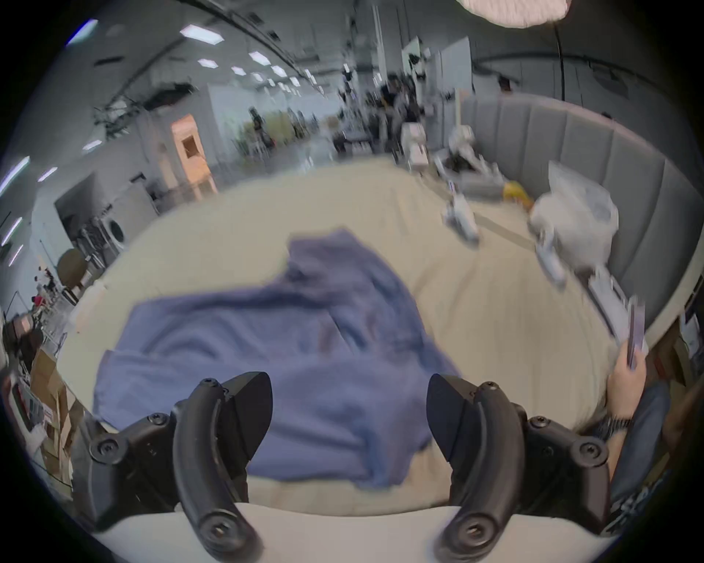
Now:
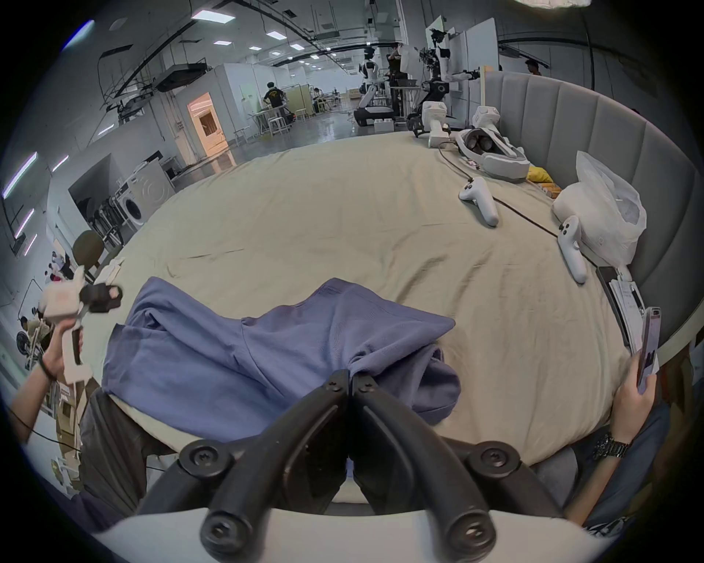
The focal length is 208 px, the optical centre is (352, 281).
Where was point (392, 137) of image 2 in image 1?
[371, 161]
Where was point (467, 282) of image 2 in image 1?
[457, 295]
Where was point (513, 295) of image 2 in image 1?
[500, 303]
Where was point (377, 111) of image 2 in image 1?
[355, 137]
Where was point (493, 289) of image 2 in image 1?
[482, 299]
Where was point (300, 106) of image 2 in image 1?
[280, 132]
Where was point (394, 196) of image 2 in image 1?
[380, 219]
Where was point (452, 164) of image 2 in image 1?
[432, 185]
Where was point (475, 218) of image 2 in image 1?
[458, 235]
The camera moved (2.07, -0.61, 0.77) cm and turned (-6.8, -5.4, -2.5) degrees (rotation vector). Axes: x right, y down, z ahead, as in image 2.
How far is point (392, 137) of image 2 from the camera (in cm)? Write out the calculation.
Match in image 1: (371, 161)
Lens distortion: too large to triangulate
Depth ≈ 75.8 cm
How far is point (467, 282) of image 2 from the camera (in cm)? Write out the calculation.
Match in image 1: (457, 295)
Lens distortion: too large to triangulate
Depth ≈ 25.5 cm
